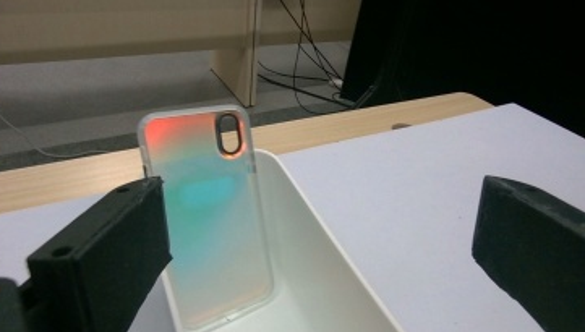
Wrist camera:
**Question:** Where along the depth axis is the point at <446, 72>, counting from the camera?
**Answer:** The depth is 1354 millimeters.

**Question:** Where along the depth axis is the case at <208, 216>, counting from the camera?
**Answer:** The depth is 246 millimeters.

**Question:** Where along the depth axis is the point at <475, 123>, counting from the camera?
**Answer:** The depth is 553 millimeters.

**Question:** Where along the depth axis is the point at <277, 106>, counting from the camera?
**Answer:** The depth is 1893 millimeters.

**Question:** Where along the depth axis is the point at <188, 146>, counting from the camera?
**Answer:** The depth is 230 millimeters.

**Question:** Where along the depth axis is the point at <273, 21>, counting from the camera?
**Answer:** The depth is 1634 millimeters.

